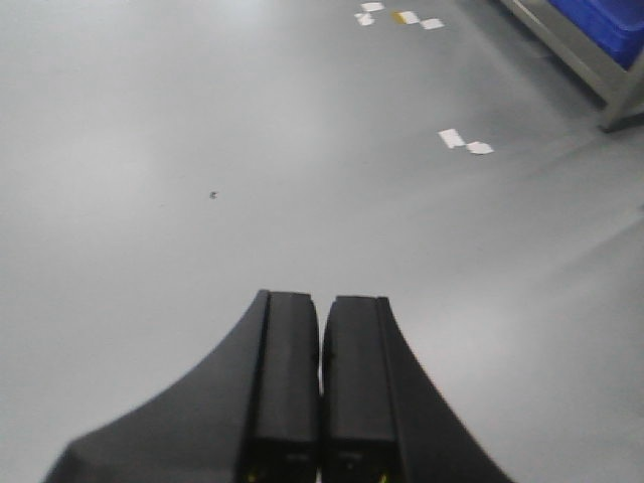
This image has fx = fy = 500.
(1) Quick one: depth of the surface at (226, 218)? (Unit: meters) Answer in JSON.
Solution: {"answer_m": 1.31}
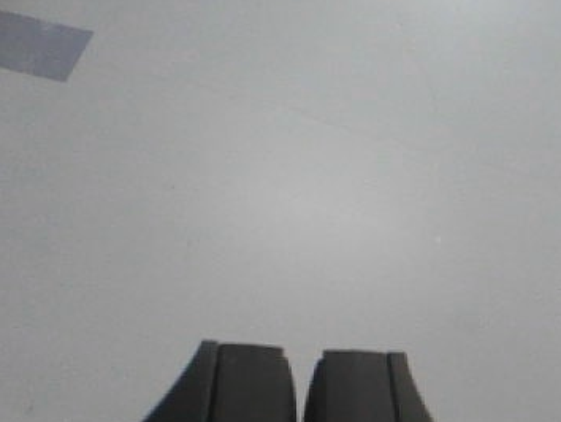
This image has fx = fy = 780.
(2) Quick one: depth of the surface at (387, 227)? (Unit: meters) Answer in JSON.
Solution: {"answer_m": 1.37}
